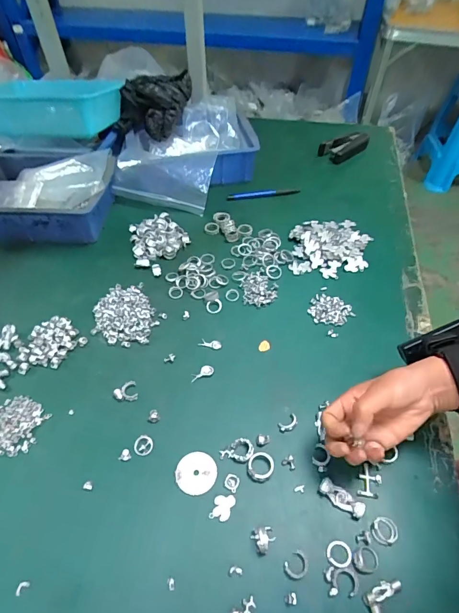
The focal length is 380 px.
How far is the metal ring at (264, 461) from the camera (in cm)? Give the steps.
Edge pixels: (260, 451), (260, 482)
Real size: about 3.3 cm
Size in pixels = 482 - 451 = 31 px
Distance = focal length * real size / size in pixels = 380 * 3.3 / 31 = 40.5 cm
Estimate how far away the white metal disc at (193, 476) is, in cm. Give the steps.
Edge pixels: (196, 451), (196, 496)
Real size: about 4.8 cm
Size in pixels = 496 - 451 = 45 px
Distance = focal length * real size / size in pixels = 380 * 4.8 / 45 = 40.5 cm
